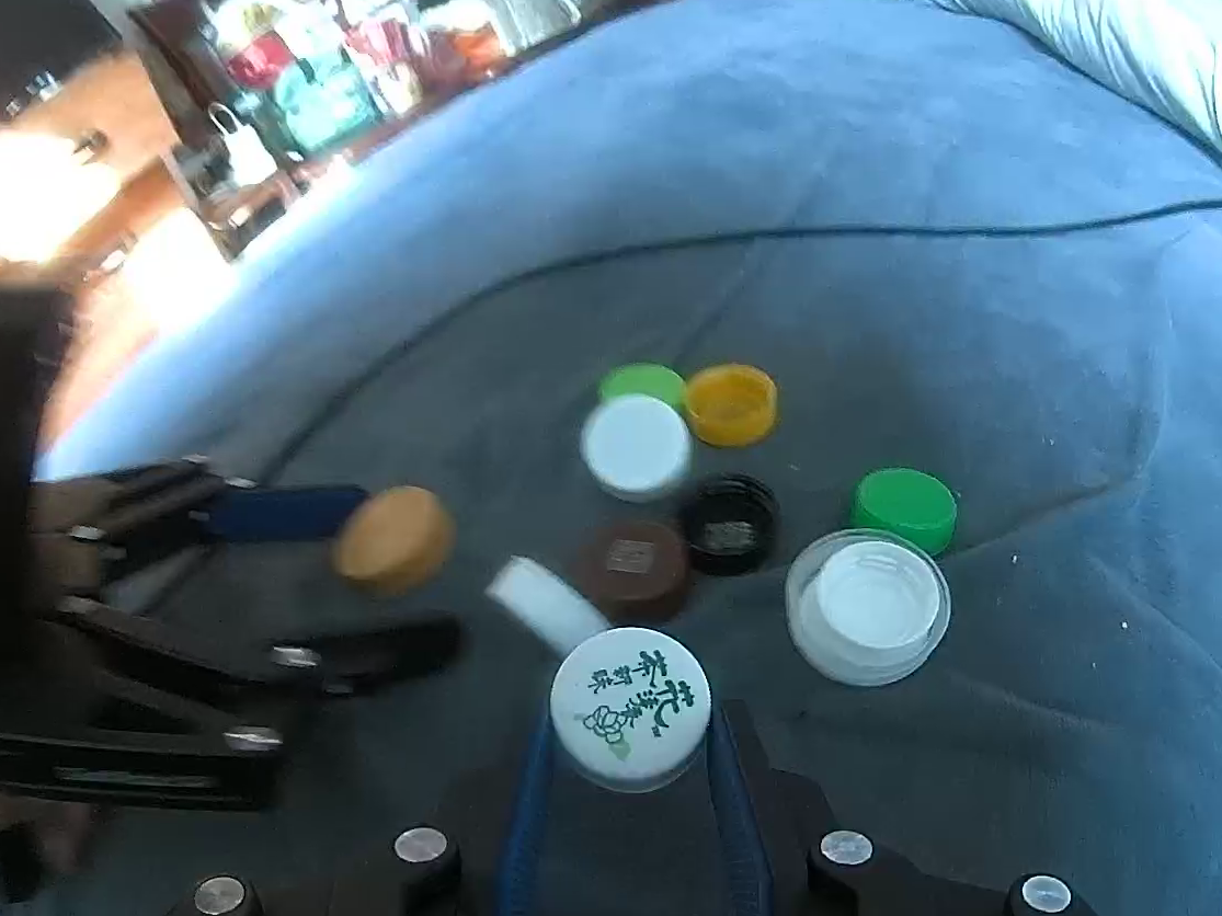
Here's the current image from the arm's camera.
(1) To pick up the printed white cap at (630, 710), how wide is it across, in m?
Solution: 0.029 meters
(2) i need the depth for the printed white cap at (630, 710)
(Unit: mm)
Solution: 116 millimeters
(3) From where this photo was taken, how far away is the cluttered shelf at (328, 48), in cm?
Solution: 97.2 centimeters
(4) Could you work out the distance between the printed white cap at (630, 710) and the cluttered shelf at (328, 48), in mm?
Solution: 1446 millimeters
